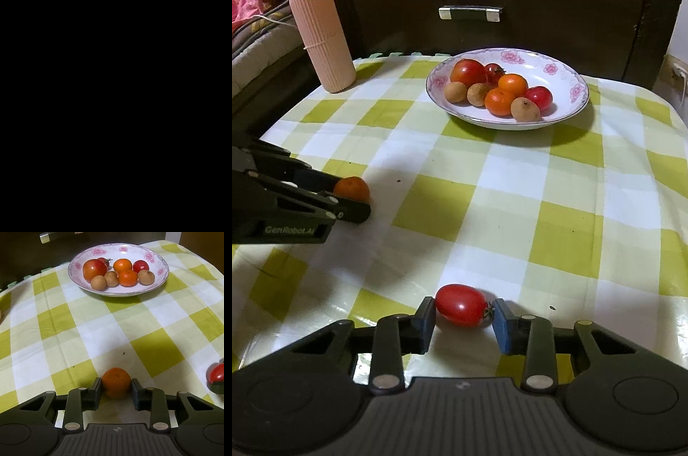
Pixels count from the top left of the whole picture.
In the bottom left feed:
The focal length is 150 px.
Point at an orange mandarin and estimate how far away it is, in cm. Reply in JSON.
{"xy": [116, 385], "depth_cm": 14.3}
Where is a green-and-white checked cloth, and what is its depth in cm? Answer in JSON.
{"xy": [97, 324], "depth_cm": 21.5}
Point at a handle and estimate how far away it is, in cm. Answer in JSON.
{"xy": [61, 232], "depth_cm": 22.2}
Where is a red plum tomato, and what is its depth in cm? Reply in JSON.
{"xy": [220, 372], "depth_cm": 15.3}
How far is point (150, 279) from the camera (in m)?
0.23
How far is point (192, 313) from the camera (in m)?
0.23
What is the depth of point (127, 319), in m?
0.22
